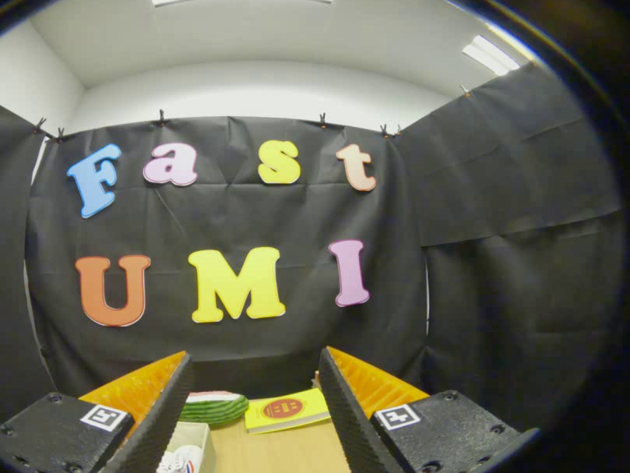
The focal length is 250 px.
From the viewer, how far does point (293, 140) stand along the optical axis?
1.20 meters

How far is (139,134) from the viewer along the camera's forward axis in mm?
896

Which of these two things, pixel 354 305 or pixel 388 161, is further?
pixel 388 161

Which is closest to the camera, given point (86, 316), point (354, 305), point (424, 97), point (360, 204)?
point (86, 316)

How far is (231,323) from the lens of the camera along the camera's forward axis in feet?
2.74

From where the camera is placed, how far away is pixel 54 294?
0.55 metres

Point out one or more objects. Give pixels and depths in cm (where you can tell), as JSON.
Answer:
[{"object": "clear storage box", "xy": [188, 470]}, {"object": "booklet", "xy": [288, 411], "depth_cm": 60.0}]

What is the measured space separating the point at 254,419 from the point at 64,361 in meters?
0.83

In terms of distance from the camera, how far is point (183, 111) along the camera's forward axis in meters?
1.05

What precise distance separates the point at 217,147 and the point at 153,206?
435 mm

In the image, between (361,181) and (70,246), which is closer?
(70,246)

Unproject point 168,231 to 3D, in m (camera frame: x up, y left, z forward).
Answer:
(0.028, 0.552, 0.841)

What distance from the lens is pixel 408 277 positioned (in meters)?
1.19

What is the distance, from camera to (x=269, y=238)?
1.00 metres

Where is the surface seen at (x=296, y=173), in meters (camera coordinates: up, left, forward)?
(0.336, 0.076, 1.135)

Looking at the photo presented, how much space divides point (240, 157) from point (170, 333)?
35.47 inches

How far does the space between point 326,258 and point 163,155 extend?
0.89 metres

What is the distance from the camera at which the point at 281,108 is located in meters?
1.26
